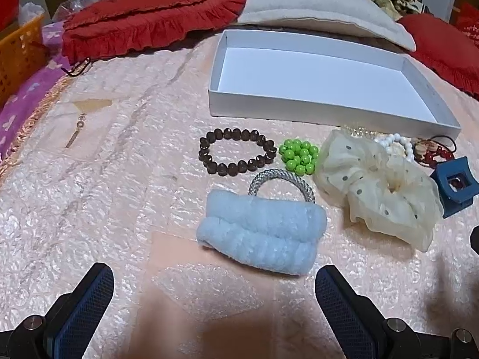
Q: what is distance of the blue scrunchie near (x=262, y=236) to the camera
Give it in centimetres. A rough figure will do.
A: Estimated at 17 cm.
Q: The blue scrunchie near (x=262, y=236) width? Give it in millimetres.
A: Maybe 45 mm.
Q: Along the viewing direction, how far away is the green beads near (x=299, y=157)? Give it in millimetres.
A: The depth is 244 mm.
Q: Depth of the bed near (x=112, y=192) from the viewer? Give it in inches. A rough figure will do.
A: Approximately 9 in.
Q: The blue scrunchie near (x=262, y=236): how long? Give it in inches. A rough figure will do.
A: That's around 3 in.
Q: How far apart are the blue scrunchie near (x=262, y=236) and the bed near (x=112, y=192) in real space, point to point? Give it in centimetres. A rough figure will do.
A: ~14 cm
